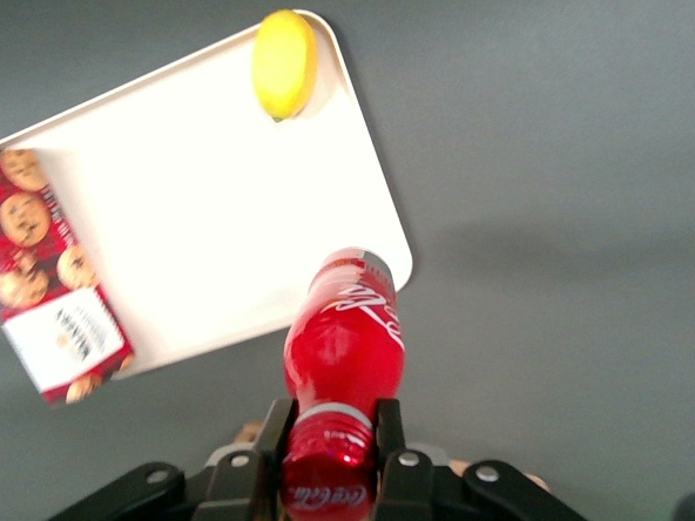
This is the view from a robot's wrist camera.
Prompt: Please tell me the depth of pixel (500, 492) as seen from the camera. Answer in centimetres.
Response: The depth is 9.3 cm.

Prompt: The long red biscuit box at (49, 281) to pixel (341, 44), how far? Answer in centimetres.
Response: Close to 32.8 cm.

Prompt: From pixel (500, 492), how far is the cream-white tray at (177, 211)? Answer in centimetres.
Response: ~39.6 cm

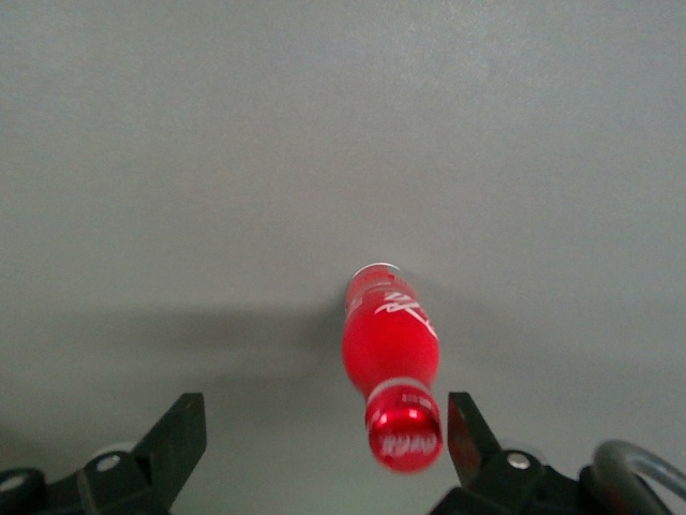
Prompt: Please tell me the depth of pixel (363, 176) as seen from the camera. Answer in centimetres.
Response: The depth is 28.5 cm.

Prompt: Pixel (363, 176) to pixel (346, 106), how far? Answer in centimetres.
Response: Close to 4.7 cm.

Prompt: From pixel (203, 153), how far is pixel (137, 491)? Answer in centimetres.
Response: ~23.4 cm

